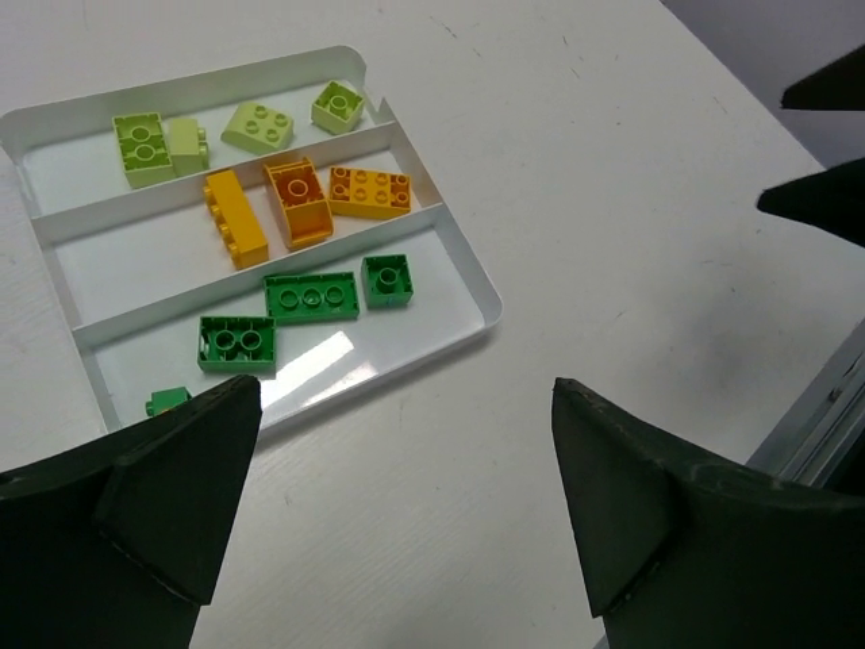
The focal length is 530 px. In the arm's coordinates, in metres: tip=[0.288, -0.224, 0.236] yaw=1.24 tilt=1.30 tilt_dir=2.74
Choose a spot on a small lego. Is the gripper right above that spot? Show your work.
Small lego: at (385, 276)
Where the gripper would land: (330, 484)
Gap right in the image: about 0.027 m
Gap up in the image: about 0.145 m
Image right, in the arm's axes = (cos(yaw), sin(yaw)) = (cos(1.24), sin(1.24)) = (0.325, 0.946)
Image up, in the arm's axes = (-sin(yaw), cos(yaw)) = (-0.946, 0.325)
Move = gap right * image right + gap up * image up = 0.027 * (0.325, 0.946) + 0.145 * (-0.946, 0.325) = (-0.128, 0.073) m
New position = tip + move = (0.288, -0.224) + (-0.128, 0.073) = (0.160, -0.151) m
Length of the move = sqrt((-0.128)^2 + 0.073^2) = 0.147 m
Lined up (within 0.02 m)? 0.147 >= 0.02, so no
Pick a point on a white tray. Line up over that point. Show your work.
White tray: at (139, 264)
Where the gripper would land: (330, 484)
Gap right in the image: about -0.141 m
Gap up in the image: about 0.141 m
Image right, in the arm's axes = (cos(yaw), sin(yaw)) = (cos(1.24), sin(1.24)) = (0.325, 0.946)
Image up, in the arm's axes = (-sin(yaw), cos(yaw)) = (-0.946, 0.325)
Move = gap right * image right + gap up * image up = -0.141 * (0.325, 0.946) + 0.141 * (-0.946, 0.325) = (-0.179, -0.088) m
New position = tip + move = (0.288, -0.224) + (-0.179, -0.088) = (0.109, -0.312) m
Length of the move = sqrt((-0.179)^2 + (-0.088)^2) = 0.199 m
Lined up to begin with (within 0.02 m)? 0.199 >= 0.02, so no
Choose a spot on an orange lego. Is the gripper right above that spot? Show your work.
Orange lego: at (295, 192)
Where the gripper would land: (330, 484)
Gap right in the image: about -0.043 m
Gap up in the image: about 0.195 m
Image right, in the arm's axes = (cos(yaw), sin(yaw)) = (cos(1.24), sin(1.24)) = (0.325, 0.946)
Image up, in the arm's axes = (-sin(yaw), cos(yaw)) = (-0.946, 0.325)
Move = gap right * image right + gap up * image up = -0.043 * (0.325, 0.946) + 0.195 * (-0.946, 0.325) = (-0.198, 0.023) m
New position = tip + move = (0.288, -0.224) + (-0.198, 0.023) = (0.090, -0.201) m
Length of the move = sqrt((-0.198)^2 + 0.023^2) = 0.199 m
Lined up (within 0.02 m)? 0.199 >= 0.02, so no
